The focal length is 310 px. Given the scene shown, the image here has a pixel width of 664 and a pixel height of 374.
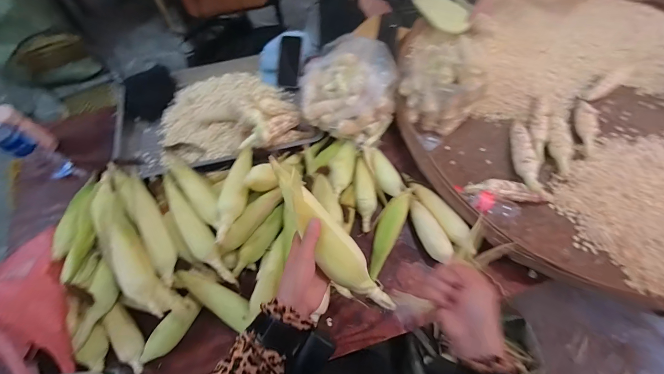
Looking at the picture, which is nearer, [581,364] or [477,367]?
[477,367]

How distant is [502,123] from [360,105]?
0.45m

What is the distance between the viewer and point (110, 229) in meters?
0.65

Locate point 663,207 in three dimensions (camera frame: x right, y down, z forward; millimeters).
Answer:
(854, 52, 796)

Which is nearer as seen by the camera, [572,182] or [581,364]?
[572,182]

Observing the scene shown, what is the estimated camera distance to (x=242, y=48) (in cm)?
153.4

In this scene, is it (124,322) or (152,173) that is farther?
(152,173)

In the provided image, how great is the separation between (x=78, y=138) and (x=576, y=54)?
66.80 inches

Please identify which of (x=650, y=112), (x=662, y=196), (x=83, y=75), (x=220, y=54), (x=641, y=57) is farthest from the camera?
(x=83, y=75)

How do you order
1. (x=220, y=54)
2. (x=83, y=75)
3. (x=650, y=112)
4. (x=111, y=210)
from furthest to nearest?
(x=83, y=75) > (x=220, y=54) > (x=650, y=112) > (x=111, y=210)

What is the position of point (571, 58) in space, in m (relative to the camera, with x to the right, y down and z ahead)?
(0.824, -0.441, 1.064)

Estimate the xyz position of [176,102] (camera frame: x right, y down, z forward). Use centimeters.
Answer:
(-50.6, -27.3, 100.3)

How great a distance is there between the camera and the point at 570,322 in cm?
127.7

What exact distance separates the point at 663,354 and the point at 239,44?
7.341ft

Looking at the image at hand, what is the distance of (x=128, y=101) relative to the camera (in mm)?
968

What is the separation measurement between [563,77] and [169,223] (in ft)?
4.11

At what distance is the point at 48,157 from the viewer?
2.985 ft

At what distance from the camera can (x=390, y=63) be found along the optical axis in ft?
2.60

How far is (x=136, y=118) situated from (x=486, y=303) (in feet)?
3.53

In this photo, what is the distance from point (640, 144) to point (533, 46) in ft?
1.39

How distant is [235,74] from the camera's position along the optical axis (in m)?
1.07

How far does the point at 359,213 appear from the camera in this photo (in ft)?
2.59

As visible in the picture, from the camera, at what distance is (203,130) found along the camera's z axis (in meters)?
0.94
